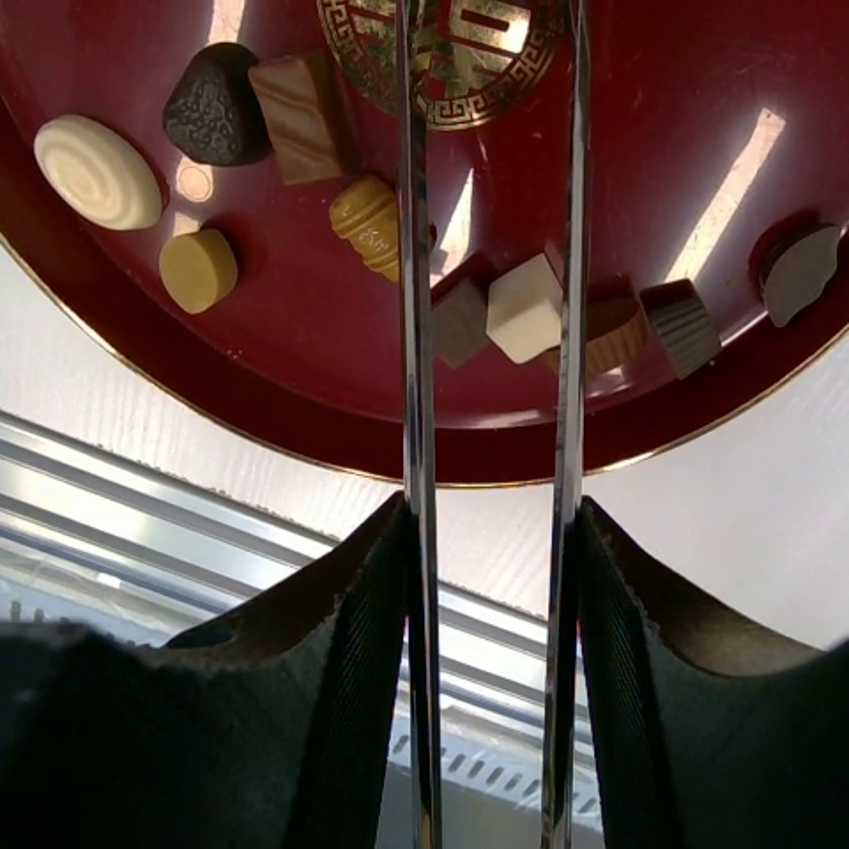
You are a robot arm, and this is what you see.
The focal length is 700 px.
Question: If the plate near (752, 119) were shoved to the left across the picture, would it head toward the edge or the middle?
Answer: the middle

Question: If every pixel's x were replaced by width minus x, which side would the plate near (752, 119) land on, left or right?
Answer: left

